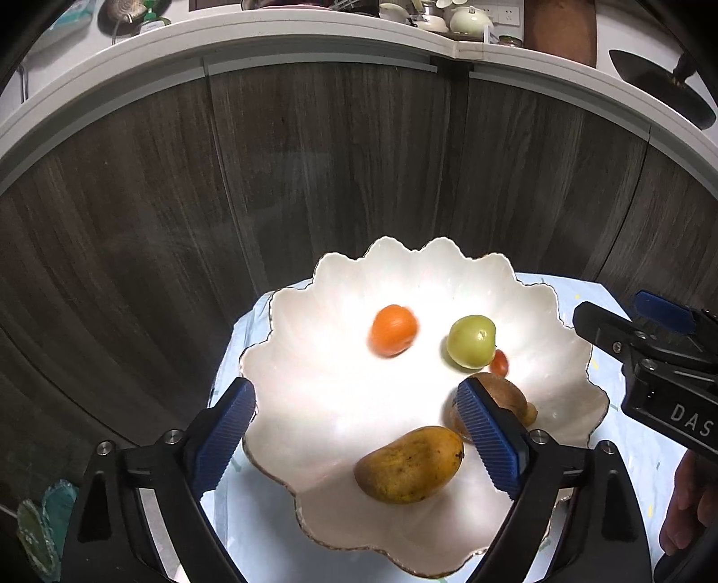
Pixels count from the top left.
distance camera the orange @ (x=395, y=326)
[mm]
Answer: 219
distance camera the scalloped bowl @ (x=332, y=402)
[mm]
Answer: 217
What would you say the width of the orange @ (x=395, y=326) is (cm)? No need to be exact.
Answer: 4
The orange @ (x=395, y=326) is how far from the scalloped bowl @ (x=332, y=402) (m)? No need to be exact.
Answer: 0.08
